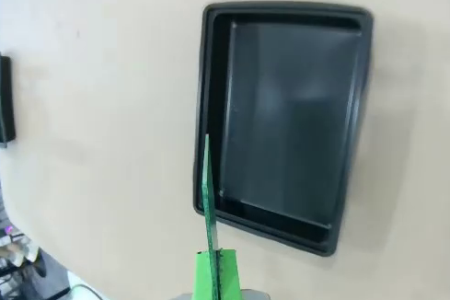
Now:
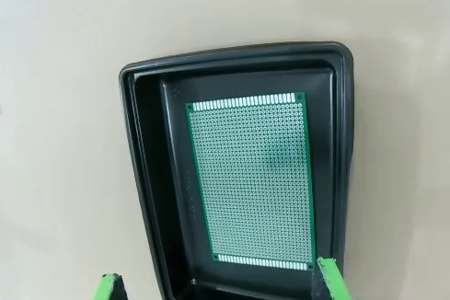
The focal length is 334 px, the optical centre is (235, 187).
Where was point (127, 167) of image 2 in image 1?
[187, 90]
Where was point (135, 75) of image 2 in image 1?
[216, 13]
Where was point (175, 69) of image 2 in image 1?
[247, 11]
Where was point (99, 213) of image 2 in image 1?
[151, 130]
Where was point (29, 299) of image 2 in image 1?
[54, 217]
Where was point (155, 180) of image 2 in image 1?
[212, 97]
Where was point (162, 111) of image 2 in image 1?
[227, 47]
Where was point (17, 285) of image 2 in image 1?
[45, 203]
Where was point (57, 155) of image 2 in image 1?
[125, 77]
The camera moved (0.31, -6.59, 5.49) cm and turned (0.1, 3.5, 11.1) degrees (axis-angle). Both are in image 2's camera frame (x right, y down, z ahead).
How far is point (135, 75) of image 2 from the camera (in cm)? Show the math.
In image 1: (216, 13)
Lens distortion: too large to triangulate
Estimated depth ≈ 19.4 cm
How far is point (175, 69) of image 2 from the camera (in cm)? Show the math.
In image 1: (247, 11)
Lens distortion: too large to triangulate
Estimated depth ≈ 18.3 cm
